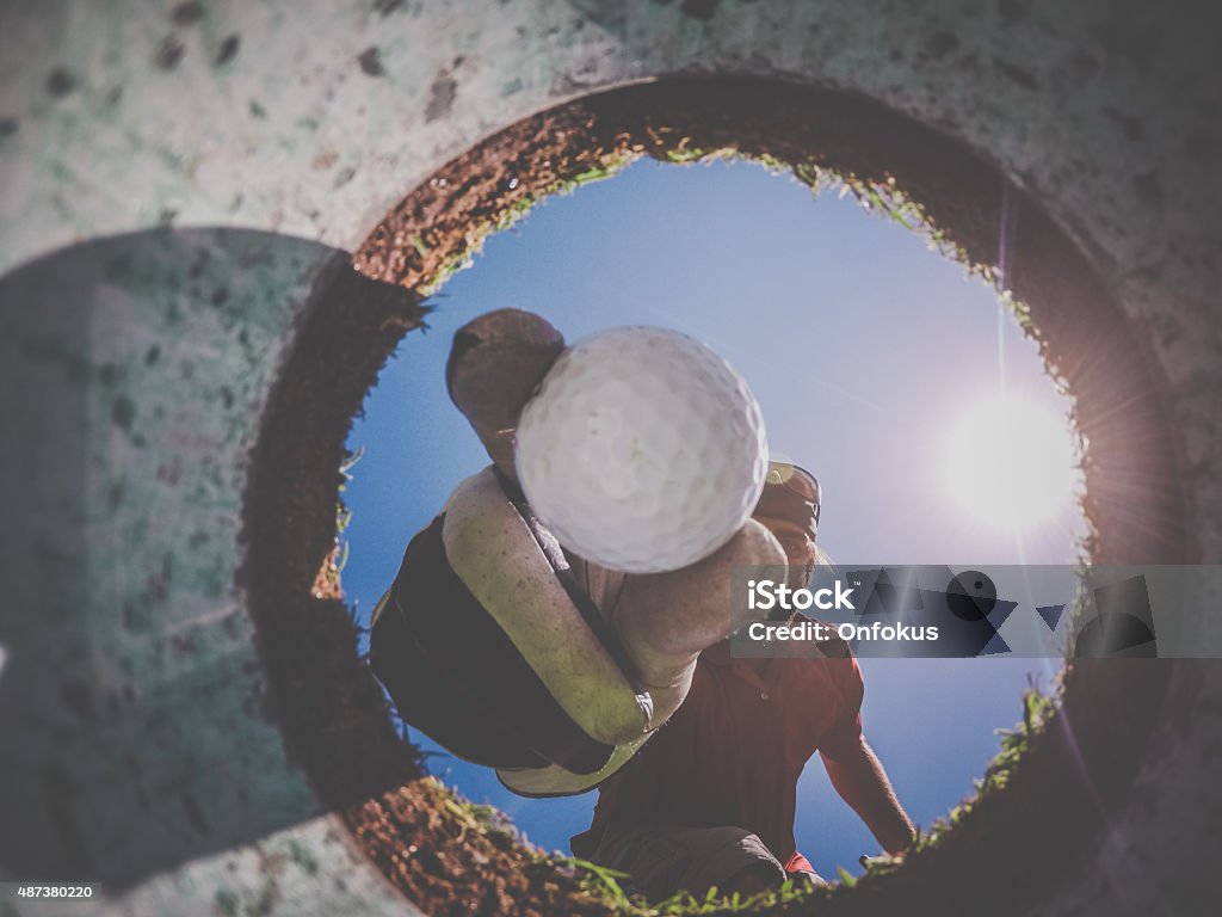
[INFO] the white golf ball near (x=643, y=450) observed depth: 5 inches
